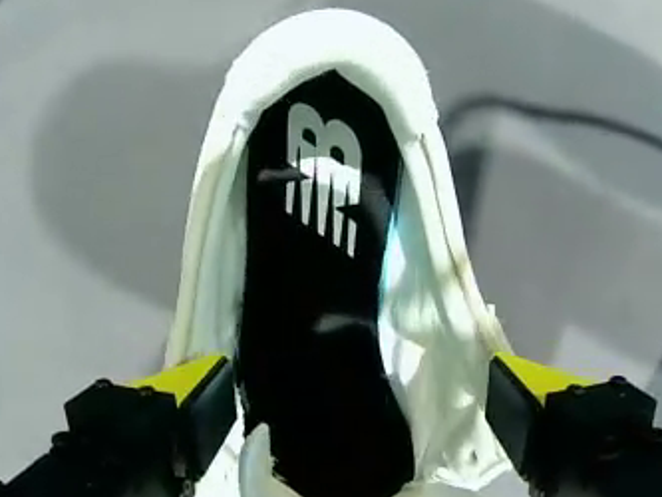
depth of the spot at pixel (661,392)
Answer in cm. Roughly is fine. Approx. 24 cm.
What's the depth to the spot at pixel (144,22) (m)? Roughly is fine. Approx. 0.19 m.
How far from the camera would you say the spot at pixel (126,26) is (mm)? Approx. 184 mm.
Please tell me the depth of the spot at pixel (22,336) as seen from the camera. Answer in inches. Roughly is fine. Approx. 7 in.
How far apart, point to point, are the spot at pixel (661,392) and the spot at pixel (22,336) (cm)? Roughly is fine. Approx. 44 cm.
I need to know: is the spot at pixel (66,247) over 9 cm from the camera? Yes.
